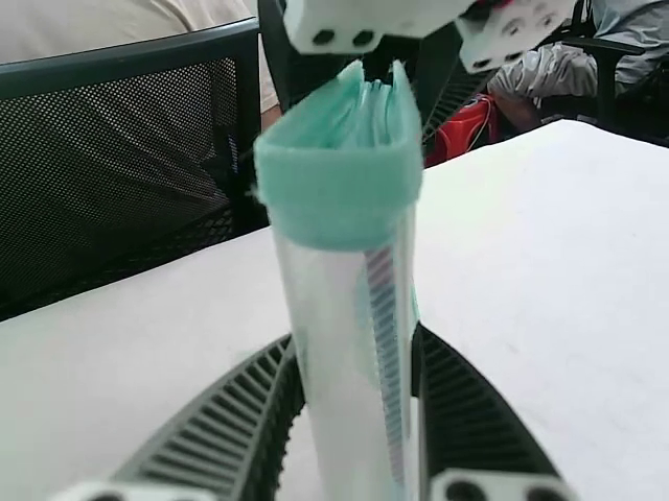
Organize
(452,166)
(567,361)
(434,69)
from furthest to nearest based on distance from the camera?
(452,166) > (567,361) > (434,69)

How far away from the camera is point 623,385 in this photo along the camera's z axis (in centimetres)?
28.9

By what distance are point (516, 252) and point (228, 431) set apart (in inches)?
14.60

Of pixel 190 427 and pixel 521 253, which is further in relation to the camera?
pixel 521 253

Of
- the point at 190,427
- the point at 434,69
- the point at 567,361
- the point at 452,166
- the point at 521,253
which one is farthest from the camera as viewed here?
the point at 452,166

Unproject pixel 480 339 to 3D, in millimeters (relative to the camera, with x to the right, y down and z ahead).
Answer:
(101, 62, 332)

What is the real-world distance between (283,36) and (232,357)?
261 mm

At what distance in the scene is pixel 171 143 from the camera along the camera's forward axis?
1.929 feet

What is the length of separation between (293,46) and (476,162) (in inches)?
19.35

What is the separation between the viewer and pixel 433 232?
45.3 centimetres

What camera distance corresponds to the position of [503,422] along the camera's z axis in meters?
0.090

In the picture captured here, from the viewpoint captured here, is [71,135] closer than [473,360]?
No

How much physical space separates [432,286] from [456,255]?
5.0cm

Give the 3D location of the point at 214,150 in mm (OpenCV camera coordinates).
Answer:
(-159, -133, 622)

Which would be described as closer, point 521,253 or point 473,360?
point 473,360

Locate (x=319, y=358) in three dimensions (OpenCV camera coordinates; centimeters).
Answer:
(-0.4, 2.6, 11.6)

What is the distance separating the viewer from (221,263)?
0.440 m

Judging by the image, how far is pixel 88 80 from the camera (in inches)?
19.90

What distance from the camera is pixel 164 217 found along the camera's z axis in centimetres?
63.7

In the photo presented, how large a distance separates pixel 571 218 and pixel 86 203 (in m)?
0.544

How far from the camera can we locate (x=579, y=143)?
59.1cm

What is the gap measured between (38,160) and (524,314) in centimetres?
52.6

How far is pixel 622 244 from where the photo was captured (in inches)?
16.08
